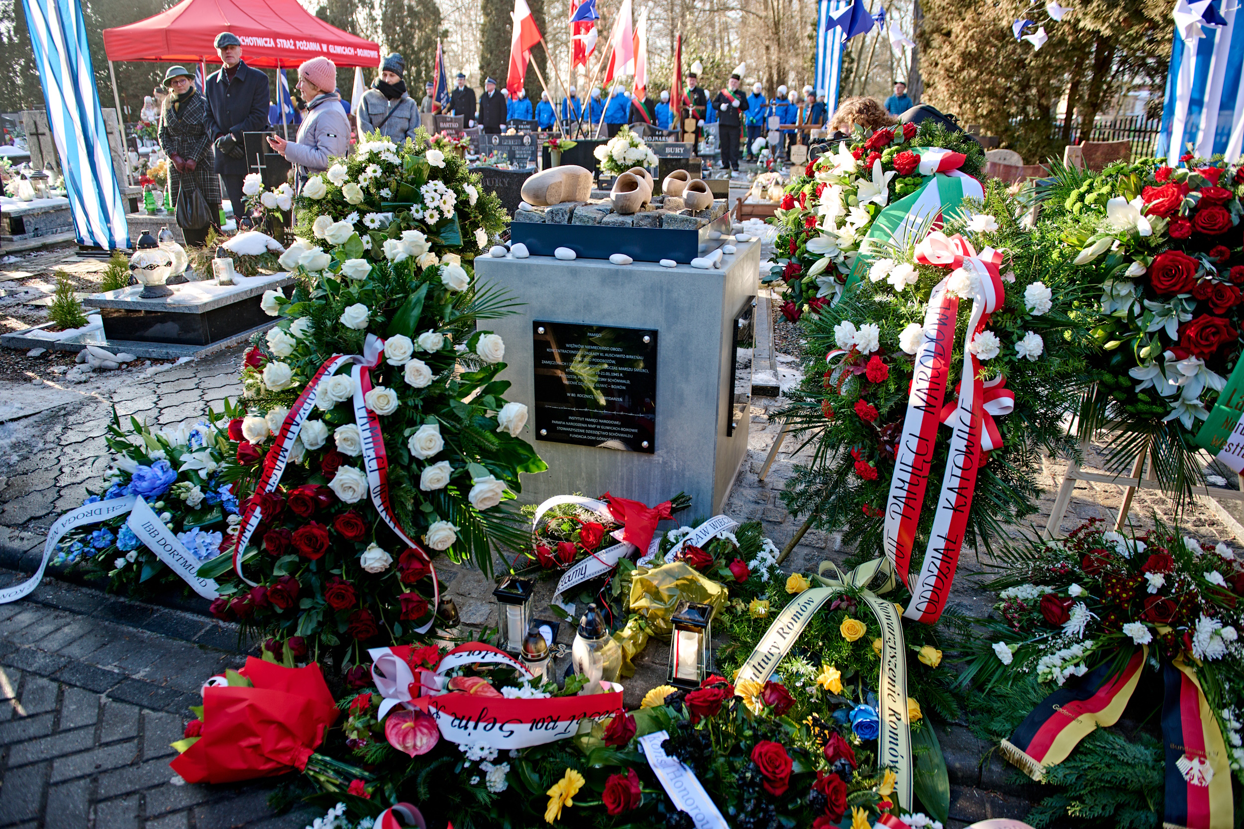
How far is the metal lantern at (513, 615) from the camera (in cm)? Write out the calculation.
Edge pixels: (514, 576), (510, 652)
Physical span ≈ 27.7 cm
Apparent span = sqrt((514 - 510)^2 + (652 - 576)^2) = 76 px
Focal length ≈ 760 px
Depth = focal length * physical span / apparent span = 760 * 27.7 / 76 = 277.0 cm
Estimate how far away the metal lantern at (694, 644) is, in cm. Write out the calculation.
Edge pixels: (693, 601), (689, 688)
Physical span ≈ 29.5 cm
Apparent span = sqrt((693 - 689)^2 + (688 - 601)^2) = 87 px
Depth = focal length * physical span / apparent span = 760 * 29.5 / 87 = 257.7 cm
